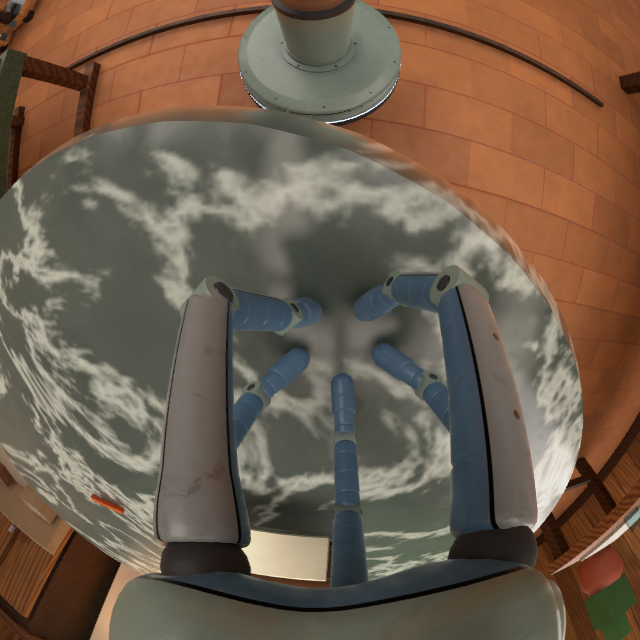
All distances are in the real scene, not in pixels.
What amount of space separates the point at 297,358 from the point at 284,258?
0.059 meters

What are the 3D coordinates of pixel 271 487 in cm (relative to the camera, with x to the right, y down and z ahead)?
(-4.7, 16.1, 24.1)

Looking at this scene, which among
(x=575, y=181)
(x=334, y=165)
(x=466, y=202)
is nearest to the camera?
(x=334, y=165)

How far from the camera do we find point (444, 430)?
0.205 metres

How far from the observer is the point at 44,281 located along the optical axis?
6.63 inches

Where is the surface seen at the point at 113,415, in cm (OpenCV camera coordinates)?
(-20.3, 9.4, 21.9)

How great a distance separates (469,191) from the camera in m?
0.851

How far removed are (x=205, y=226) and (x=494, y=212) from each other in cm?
106.7

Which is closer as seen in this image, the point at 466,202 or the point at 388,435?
the point at 466,202

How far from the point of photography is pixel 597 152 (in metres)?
0.694

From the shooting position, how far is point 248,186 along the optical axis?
5.66 inches

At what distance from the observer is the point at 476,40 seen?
591mm

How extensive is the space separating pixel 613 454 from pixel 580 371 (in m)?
1.682

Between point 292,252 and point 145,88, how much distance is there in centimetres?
123.4

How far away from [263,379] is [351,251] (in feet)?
0.286

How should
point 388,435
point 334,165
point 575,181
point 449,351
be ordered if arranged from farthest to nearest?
1. point 575,181
2. point 388,435
3. point 334,165
4. point 449,351

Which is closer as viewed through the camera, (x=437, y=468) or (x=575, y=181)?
(x=437, y=468)

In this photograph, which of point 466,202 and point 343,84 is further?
point 343,84

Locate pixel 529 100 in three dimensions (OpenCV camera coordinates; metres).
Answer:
(0.826, -0.866, 0.671)

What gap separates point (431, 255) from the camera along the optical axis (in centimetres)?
15.5

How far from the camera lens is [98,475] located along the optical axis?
275 millimetres

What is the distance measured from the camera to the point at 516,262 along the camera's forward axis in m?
0.153

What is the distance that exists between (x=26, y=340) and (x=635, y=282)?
2247 mm
